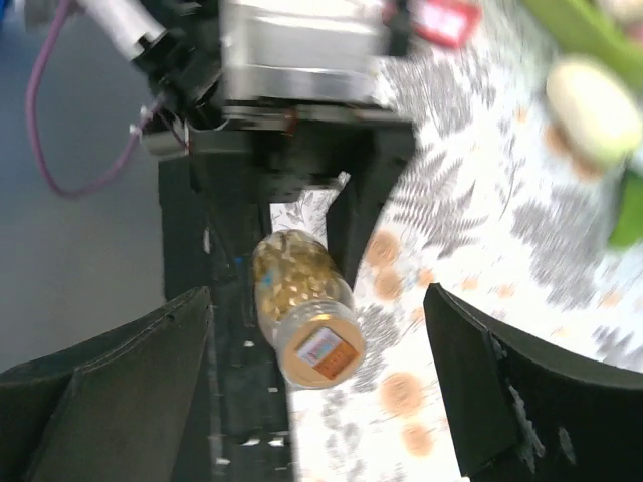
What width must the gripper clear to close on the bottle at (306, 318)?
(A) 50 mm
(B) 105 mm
(A) 50 mm

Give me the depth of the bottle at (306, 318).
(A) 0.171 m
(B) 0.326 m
(A) 0.171 m

